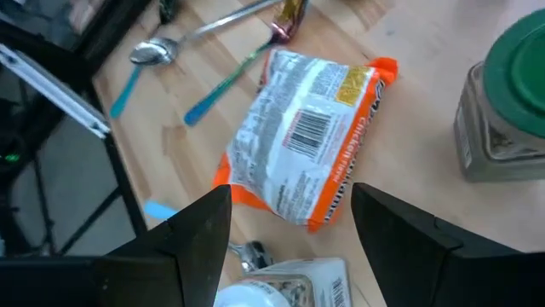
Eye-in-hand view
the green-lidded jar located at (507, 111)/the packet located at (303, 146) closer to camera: the green-lidded jar
